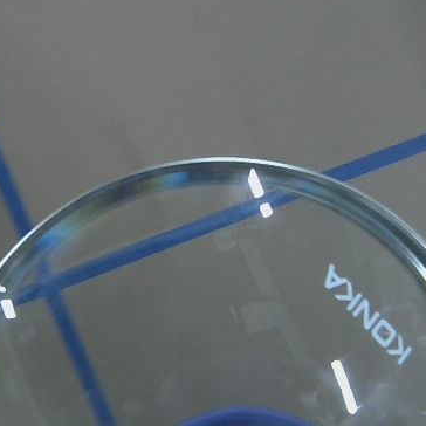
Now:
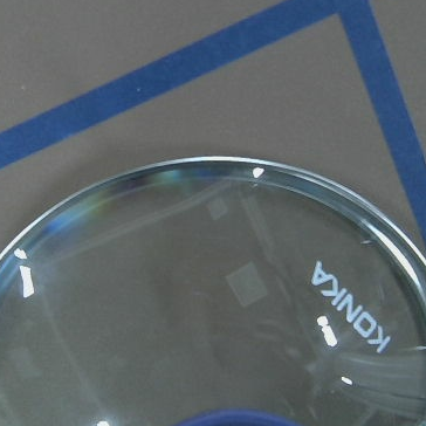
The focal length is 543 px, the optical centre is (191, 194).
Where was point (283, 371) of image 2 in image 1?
out of view
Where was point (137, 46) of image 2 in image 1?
out of view
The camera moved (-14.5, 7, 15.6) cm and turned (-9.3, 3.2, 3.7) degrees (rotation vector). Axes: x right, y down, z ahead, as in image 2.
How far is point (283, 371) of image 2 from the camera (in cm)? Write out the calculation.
In image 1: out of view, so can't triangulate
Depth ≈ 20.3 cm
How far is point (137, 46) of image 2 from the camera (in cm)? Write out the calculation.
In image 1: out of view, so can't triangulate
Depth ≈ 17.5 cm
